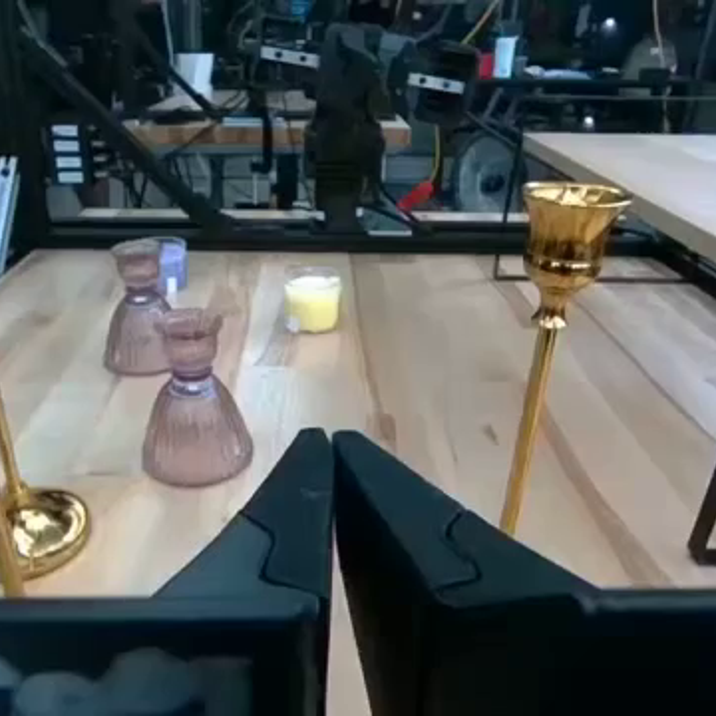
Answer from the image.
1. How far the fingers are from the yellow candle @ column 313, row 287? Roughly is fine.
about 44 cm
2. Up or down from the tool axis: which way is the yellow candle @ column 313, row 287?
down
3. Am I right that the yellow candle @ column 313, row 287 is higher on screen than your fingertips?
yes
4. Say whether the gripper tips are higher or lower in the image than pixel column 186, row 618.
higher
